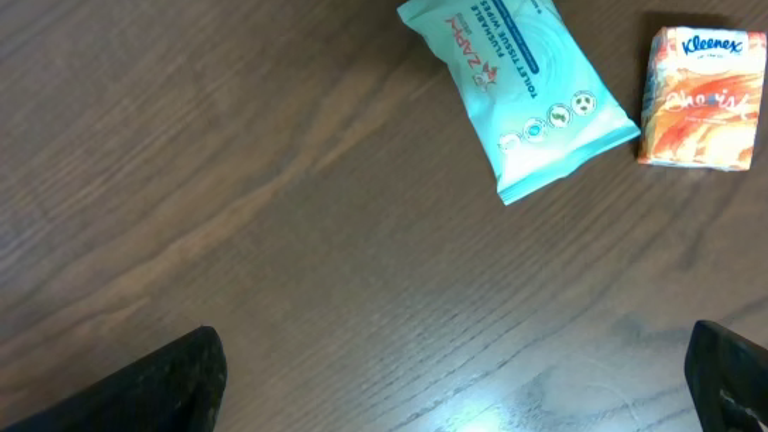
[request] Would pulling the teal wipes pack toward the packet at (x=708, y=61) mean dragging it to the left in the image?
[reply] no
[request] To move the view from the teal wipes pack over to the packet at (x=708, y=61), should the frame pan right or left?
[reply] right
